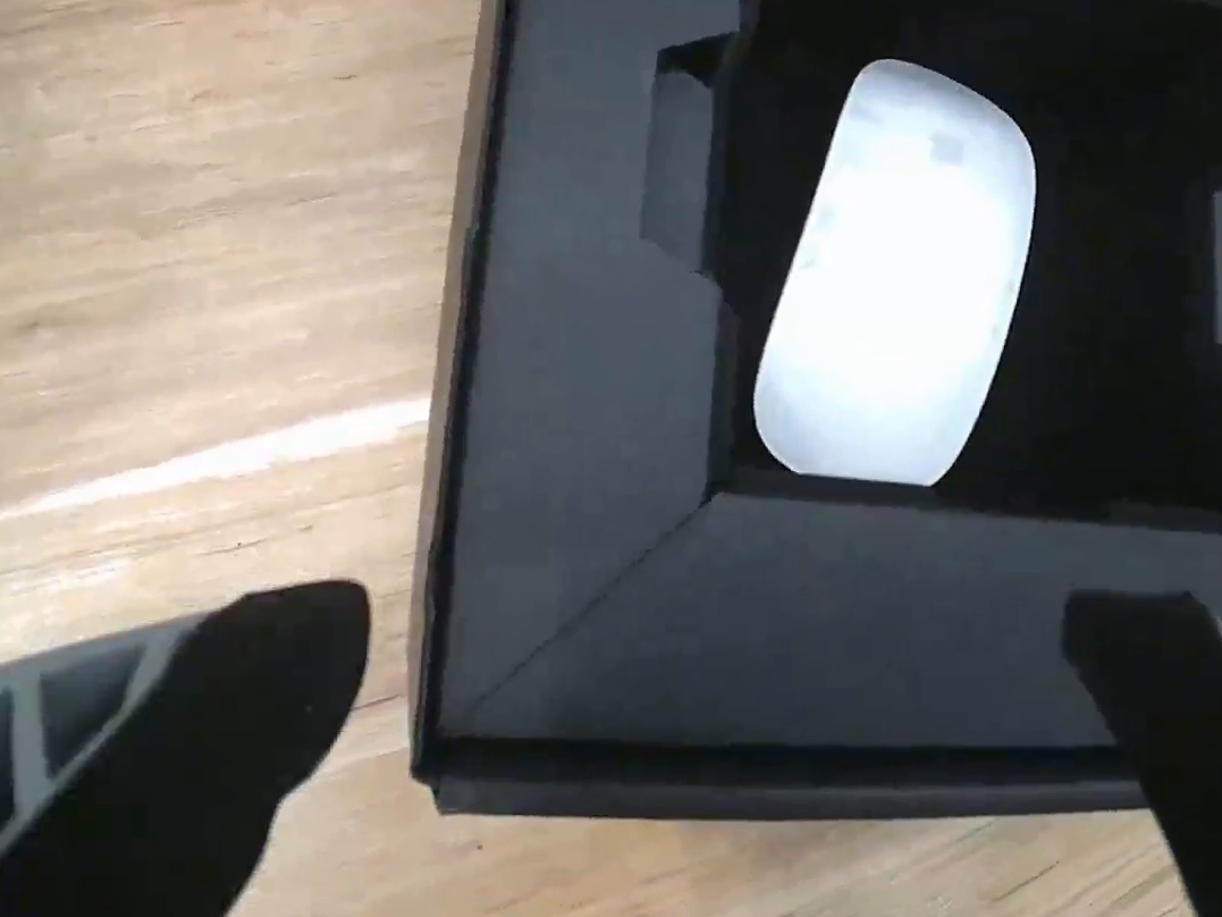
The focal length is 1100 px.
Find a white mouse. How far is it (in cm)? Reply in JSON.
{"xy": [916, 241], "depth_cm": 26.5}
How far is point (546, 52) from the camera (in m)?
0.19
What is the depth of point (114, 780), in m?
0.07
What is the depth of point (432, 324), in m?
0.32
